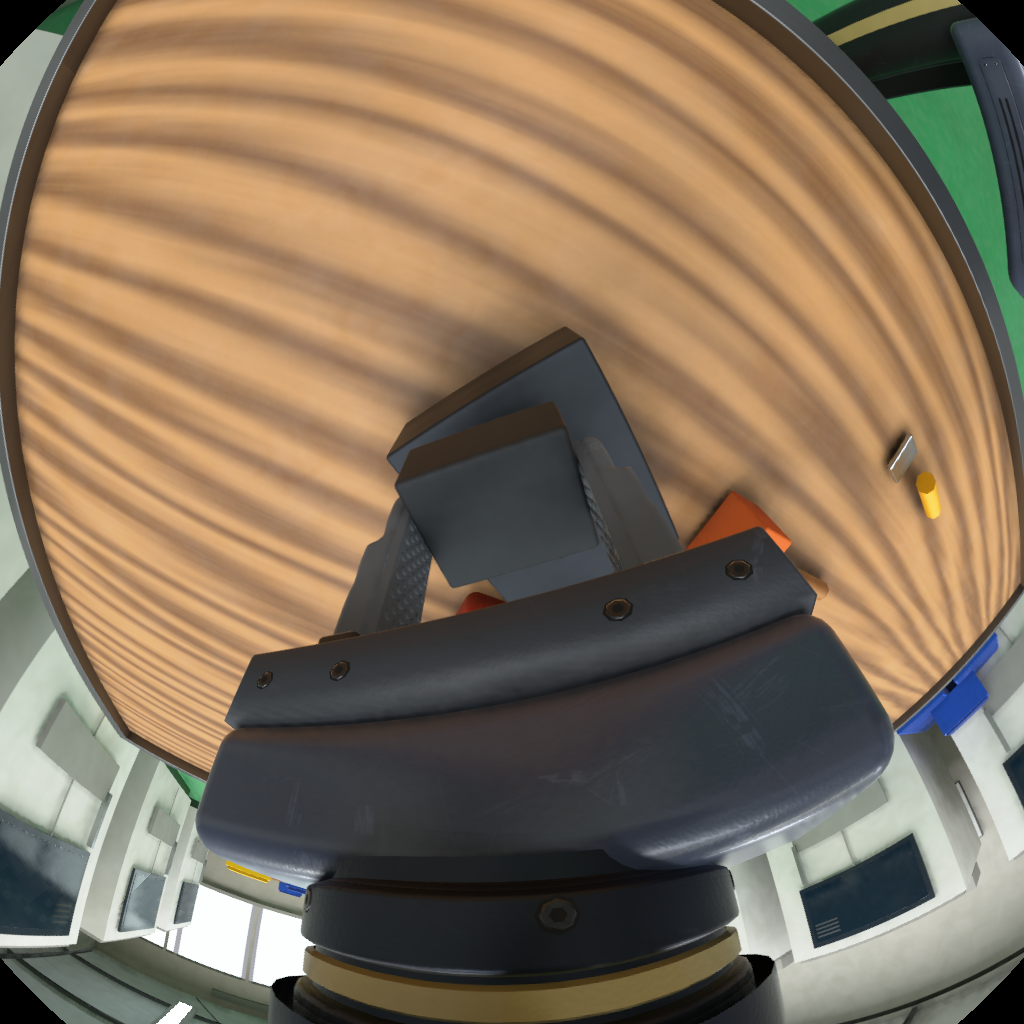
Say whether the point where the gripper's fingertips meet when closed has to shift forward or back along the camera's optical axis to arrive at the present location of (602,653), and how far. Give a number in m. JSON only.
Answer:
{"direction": "back", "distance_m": 0.101}

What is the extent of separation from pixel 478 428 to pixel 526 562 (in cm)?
5.2

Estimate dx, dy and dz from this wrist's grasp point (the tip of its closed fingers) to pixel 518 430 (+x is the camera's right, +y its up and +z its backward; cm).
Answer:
(0.7, 1.8, 2.3)

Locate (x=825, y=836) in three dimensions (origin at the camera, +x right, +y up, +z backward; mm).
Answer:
(3176, -3287, -2313)

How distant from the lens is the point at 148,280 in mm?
164

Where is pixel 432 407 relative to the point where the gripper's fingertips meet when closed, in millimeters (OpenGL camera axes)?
(-40, 50, -67)

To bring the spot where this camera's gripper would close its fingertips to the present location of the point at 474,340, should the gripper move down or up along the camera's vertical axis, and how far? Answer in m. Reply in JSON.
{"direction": "up", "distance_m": 0.085}

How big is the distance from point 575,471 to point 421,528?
0.184 feet

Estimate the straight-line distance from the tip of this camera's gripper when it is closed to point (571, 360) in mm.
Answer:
67

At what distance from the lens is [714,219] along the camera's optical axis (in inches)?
6.73

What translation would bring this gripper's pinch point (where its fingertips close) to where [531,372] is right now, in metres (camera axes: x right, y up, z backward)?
(0.013, 0.052, -0.017)

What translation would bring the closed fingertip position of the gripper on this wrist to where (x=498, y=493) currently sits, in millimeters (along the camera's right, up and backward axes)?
(0, -3, 21)

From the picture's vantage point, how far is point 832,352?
0.209 metres

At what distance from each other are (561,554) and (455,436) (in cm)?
5.9

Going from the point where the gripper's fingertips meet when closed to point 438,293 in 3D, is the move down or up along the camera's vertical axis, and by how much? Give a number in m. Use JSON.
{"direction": "up", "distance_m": 0.108}

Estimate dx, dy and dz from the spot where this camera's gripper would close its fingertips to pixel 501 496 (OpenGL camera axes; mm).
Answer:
(1, -4, 21)

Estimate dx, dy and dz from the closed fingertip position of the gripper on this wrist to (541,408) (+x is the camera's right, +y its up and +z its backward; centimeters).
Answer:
(1.5, 2.8, 1.3)

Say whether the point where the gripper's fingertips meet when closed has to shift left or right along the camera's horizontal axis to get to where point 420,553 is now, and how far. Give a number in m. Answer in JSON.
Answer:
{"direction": "left", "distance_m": 0.027}

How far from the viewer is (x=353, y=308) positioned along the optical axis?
0.644ft

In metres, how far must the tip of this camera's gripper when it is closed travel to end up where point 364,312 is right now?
0.134
